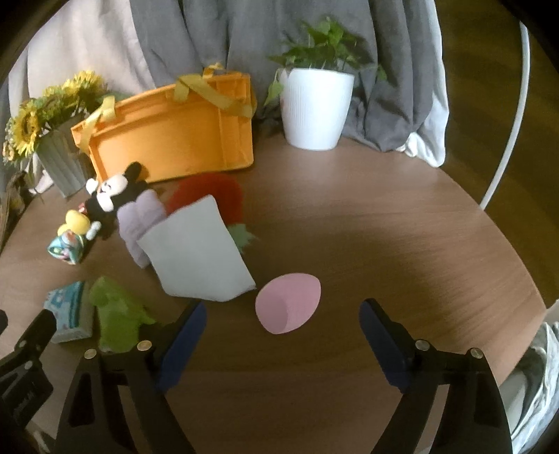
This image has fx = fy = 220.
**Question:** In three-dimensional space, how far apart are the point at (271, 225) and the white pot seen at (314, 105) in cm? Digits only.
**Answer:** 22.8

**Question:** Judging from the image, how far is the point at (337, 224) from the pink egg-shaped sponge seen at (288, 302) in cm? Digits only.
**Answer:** 12.1

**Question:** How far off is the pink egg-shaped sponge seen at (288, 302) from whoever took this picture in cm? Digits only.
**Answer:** 14.0

